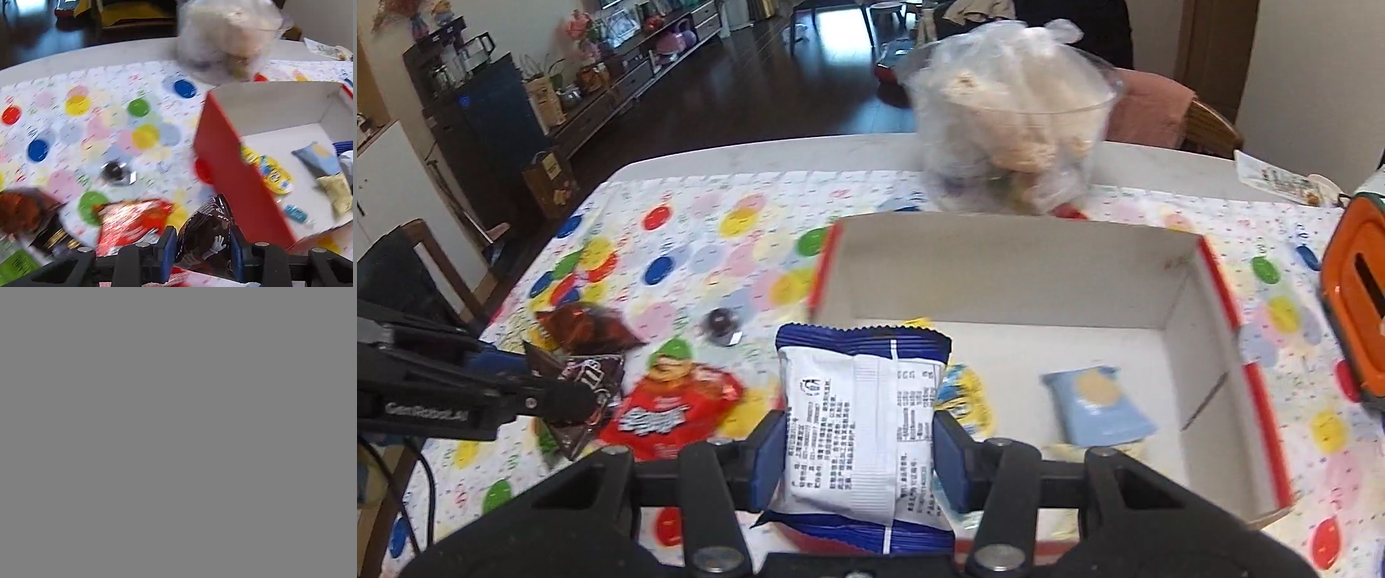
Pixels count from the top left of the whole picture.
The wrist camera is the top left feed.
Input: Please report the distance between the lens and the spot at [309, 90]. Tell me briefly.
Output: 39.4 centimeters or so.
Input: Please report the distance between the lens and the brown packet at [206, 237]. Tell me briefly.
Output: 13.1 centimeters or so.
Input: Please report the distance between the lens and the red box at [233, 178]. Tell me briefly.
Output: 29.7 centimeters or so.
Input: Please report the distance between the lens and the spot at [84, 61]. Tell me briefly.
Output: 52.3 centimeters or so.
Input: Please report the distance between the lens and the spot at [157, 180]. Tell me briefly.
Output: 35.7 centimeters or so.
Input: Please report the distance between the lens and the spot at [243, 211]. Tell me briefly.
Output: 28.5 centimeters or so.
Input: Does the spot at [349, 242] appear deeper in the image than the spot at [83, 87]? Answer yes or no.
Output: No.
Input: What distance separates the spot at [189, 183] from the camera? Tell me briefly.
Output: Depth: 35.9 centimeters.
